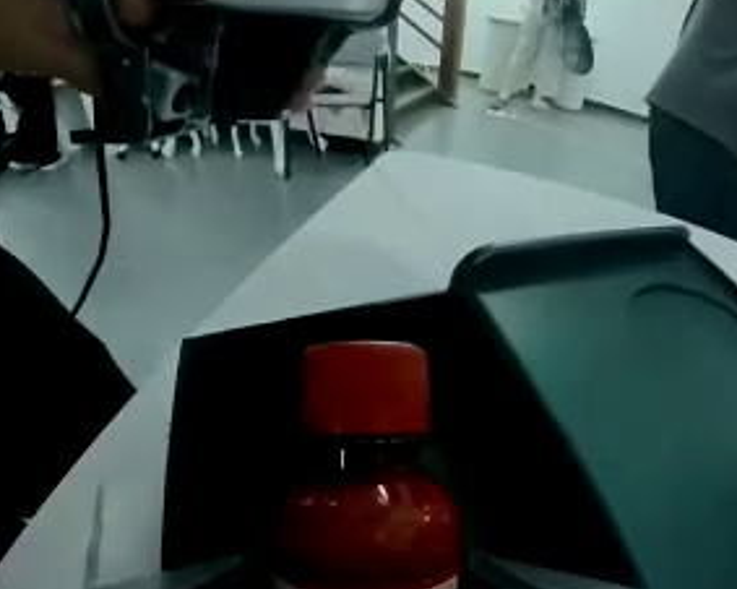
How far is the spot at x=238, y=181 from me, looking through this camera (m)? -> 2.290 meters.
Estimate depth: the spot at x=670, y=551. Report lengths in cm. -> The depth is 9.2 centimeters.
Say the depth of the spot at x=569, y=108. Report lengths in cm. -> Looks like 371.0 centimeters.
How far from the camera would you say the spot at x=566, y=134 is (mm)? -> It's roughly 3171 millimeters from the lens.
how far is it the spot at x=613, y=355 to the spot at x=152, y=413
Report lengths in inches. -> It's about 9.1 inches.
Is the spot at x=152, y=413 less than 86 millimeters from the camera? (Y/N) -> N
